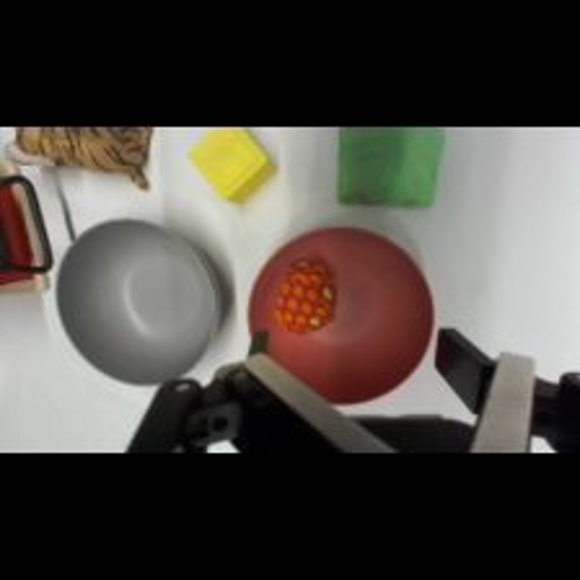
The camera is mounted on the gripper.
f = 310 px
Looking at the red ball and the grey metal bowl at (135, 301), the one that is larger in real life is the grey metal bowl.
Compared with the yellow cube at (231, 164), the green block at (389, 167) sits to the right in the photo.
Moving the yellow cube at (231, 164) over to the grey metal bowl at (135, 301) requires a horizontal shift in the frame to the left.
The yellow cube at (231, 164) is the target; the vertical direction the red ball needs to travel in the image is up.
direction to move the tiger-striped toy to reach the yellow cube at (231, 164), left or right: right
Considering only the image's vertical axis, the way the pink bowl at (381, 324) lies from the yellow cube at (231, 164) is down.
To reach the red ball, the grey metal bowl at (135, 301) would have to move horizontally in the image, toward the right.
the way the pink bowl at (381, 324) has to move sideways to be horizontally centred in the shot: left.
